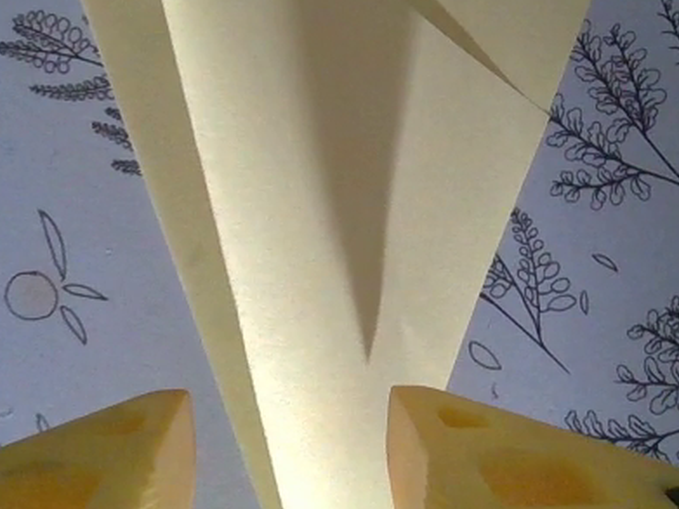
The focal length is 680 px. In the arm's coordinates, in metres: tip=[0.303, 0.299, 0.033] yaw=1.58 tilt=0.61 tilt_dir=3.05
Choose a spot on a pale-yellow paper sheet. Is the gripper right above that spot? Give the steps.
Pale-yellow paper sheet: pixel (336, 16)
Spot straight below the gripper: (284, 401)
Error right in the picture ≈ 0.011 m
Error up in the picture ≈ 0.064 m
Picture right, in the arm's axes = (cos(yaw), sin(yaw)) = (cos(1.58), sin(1.58)) = (-0.009, 1.000)
Picture up, in the arm's axes = (-sin(yaw), cos(yaw)) = (-1.000, -0.009)
Move = error right × picture right + error up × picture up = 0.011 × (-0.009, 1.000) + 0.064 × (-1.000, -0.009) = (-0.064, 0.010) m
New position = tip + move = (0.303, 0.299) + (-0.064, 0.010) = (0.239, 0.309) m
Length of the move = √((-0.064)² + 0.010²) = 0.065 m
Lined up (within 0.02 m)? 0.065 ≥ 0.02, so no
